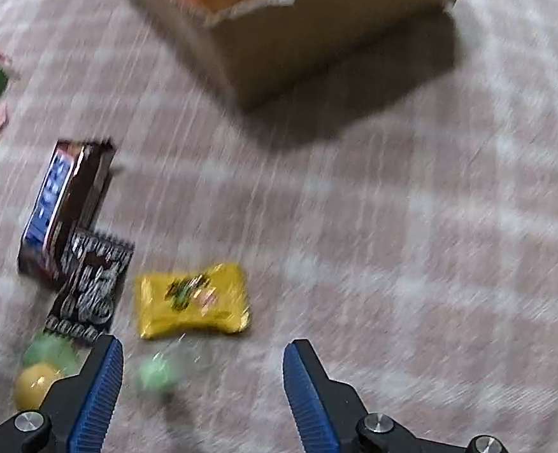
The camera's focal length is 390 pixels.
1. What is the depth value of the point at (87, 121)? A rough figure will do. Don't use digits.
Twenty centimetres
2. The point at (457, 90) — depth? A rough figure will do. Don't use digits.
Nineteen centimetres
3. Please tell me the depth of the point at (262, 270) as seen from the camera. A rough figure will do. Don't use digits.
Sixteen centimetres
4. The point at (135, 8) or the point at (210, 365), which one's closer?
The point at (210, 365)
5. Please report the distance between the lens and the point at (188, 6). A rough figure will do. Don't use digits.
Thirteen centimetres
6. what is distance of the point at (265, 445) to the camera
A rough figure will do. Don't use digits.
Fourteen centimetres
